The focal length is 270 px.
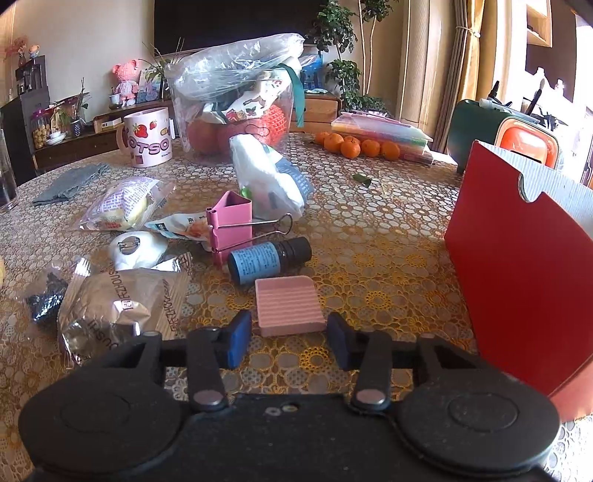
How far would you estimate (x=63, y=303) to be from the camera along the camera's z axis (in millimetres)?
131

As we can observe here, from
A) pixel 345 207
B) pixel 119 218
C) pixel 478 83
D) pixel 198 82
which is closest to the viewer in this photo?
pixel 119 218

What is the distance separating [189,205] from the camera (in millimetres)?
301

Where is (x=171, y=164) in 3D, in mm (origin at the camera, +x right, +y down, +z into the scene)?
(-202, -151, 422)

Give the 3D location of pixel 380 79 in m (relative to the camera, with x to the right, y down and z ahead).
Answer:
(0.589, -1.141, 1.482)

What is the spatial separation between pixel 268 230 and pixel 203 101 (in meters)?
0.266

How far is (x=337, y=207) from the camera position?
0.303 meters

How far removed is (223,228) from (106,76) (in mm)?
2356

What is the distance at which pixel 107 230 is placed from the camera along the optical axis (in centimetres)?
24.9

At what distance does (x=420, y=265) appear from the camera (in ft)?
0.739

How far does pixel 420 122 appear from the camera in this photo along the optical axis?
55.70 inches

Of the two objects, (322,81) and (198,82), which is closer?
(198,82)

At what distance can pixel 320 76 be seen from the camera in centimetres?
160.0

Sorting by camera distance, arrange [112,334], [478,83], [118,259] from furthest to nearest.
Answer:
[478,83], [118,259], [112,334]

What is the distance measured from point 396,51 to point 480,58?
56.5cm

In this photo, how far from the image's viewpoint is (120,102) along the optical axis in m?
1.562

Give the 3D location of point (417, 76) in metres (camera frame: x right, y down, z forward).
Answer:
(0.754, -1.052, 1.268)

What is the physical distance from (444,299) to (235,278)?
0.161 m

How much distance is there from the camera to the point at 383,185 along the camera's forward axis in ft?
1.189

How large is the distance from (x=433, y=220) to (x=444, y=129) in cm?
143.4

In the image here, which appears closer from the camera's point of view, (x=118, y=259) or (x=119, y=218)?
(x=118, y=259)

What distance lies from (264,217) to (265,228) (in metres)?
0.019

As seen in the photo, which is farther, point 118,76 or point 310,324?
point 118,76
